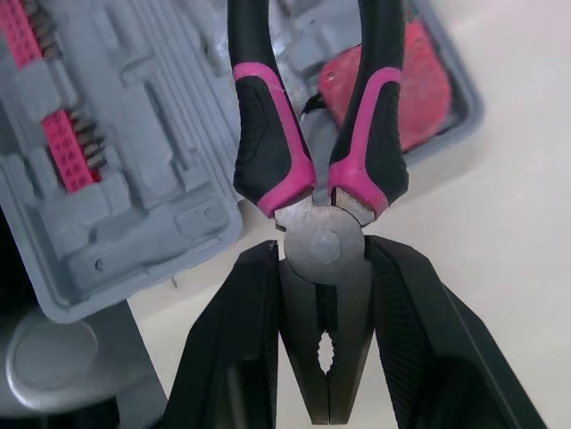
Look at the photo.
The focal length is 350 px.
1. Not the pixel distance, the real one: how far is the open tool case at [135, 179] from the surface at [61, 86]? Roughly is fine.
69 millimetres.
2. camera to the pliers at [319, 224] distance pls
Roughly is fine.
84 millimetres.
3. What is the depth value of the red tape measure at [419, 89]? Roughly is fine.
175 millimetres.
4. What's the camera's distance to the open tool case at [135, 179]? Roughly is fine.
193 millimetres.
